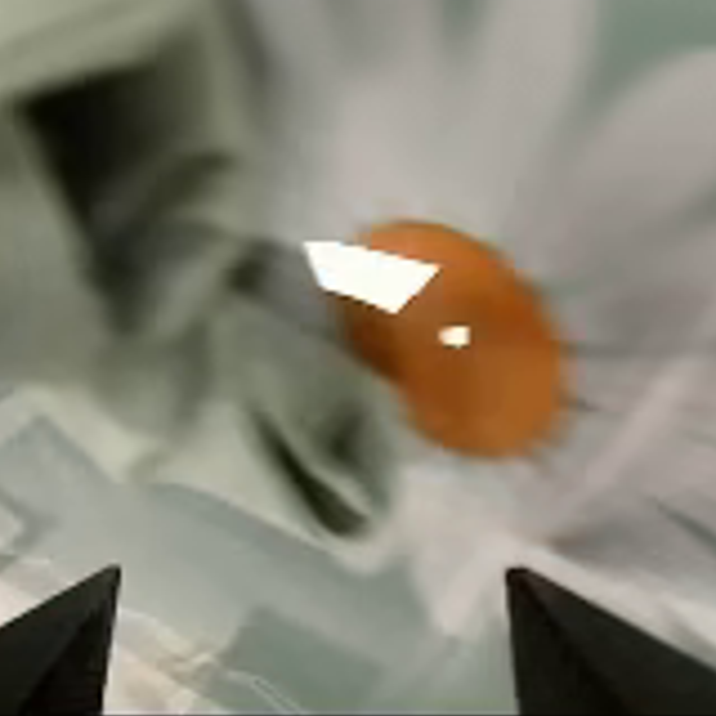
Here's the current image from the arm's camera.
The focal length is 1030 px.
The actual distance between the surface at (548, 628) and the surface at (51, 610) is close to 8.2 cm.
Along the camera's viewing axis, the surface at (552, 601) is 17.4 cm out.
Straight-line distance, the surface at (570, 628) to the surface at (561, 677): 0.9 cm.
The surface at (624, 642) and the surface at (552, 601) are 1.9 cm apart.
The estimated depth of the surface at (624, 642) from the camera is 15.7 cm.
Along the camera's viewing axis, the surface at (561, 677) is 16.7 cm out.
From the viewpoint of this photo, the surface at (548, 628) is 17.2 cm away.
